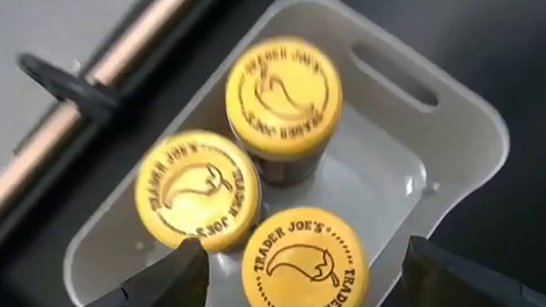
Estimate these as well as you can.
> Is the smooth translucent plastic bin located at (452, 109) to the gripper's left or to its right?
The answer is right.
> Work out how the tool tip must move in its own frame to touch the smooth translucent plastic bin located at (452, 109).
Move 8.6 centimetres to the right, 3.0 centimetres up and 10.4 centimetres forward.
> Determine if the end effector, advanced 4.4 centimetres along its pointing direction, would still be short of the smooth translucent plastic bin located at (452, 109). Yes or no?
yes
